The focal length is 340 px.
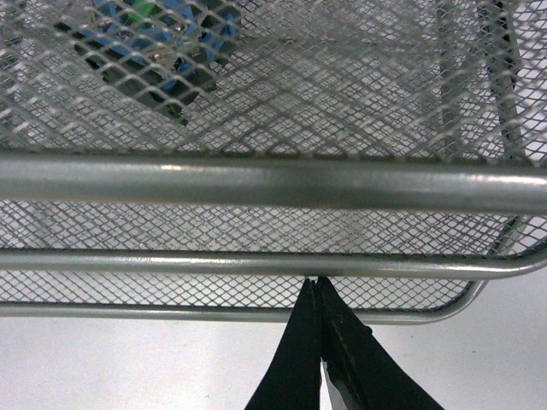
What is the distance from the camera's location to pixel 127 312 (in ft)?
0.468

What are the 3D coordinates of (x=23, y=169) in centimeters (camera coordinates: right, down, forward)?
(-5.8, -0.9, 7.8)

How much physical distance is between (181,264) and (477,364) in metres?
0.172

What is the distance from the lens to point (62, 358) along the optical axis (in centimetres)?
18.1

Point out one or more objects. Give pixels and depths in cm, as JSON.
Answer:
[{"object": "rack", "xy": [255, 184], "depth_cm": 7.6}]

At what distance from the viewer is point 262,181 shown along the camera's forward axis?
0.250 ft

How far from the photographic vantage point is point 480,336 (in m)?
0.181

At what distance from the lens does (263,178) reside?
0.076m

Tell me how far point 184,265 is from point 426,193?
0.205ft

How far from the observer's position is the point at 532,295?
18.6cm

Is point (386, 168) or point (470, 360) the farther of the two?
point (470, 360)

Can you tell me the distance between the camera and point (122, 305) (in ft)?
0.479

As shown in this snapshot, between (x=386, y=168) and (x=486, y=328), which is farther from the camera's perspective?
(x=486, y=328)

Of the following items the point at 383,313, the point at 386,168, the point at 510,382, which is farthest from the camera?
the point at 510,382

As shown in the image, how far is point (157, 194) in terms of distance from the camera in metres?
0.079

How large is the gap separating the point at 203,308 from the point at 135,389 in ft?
0.253

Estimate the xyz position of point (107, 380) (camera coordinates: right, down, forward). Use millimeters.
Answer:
(-88, 91, 178)
